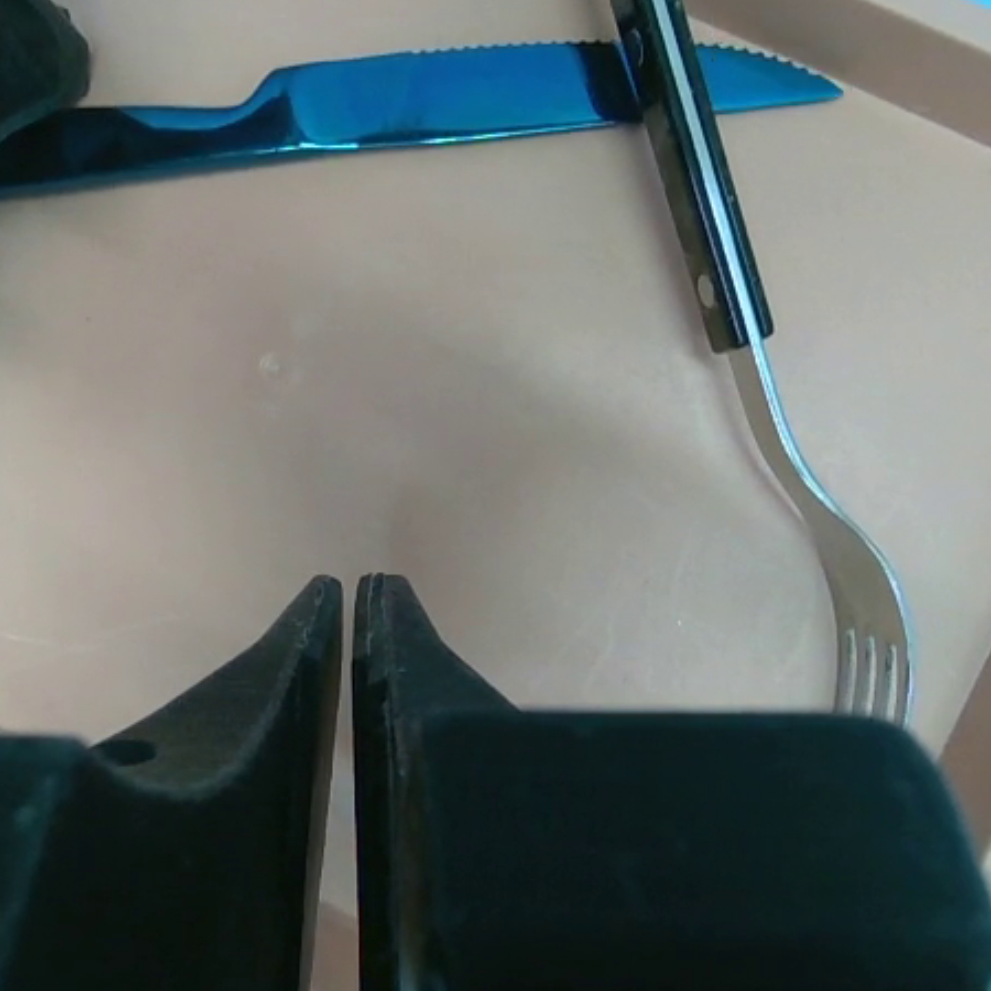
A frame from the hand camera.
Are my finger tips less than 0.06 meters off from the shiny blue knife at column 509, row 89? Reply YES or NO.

NO

